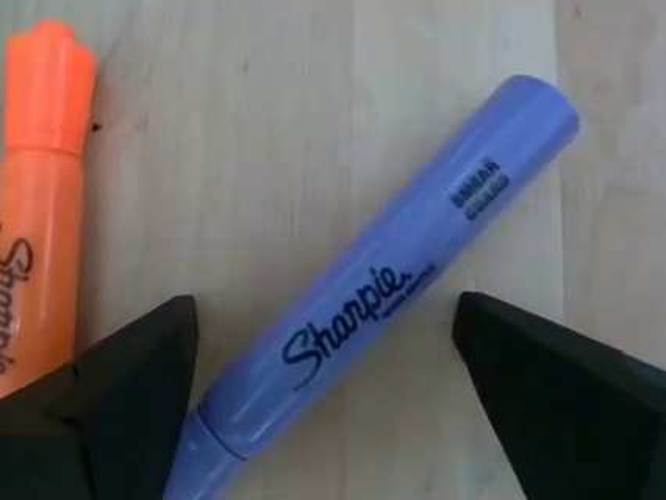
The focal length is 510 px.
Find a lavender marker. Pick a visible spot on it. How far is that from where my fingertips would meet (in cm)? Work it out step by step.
Where the fingertips would meet: at (326, 312), depth ≈ 11.0 cm
Lavender marker: at (402, 275), depth ≈ 9.0 cm
Forward = object depth - fingertip depth = 9.0 - 11.0 = -2.0 cm
Right of the fingertips ≈ 1.2 cm
Down from the fingertips ≈ -1.0 cm
Straight-line distance = √(forward² + right² + down²) = √((-2.0)² + 1.2² + (-1.0)²) = 2.5 cm
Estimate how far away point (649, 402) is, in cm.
6.1
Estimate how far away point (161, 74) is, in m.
0.107
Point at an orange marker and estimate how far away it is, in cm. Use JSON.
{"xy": [32, 205], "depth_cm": 9.4}
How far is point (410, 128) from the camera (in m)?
0.104
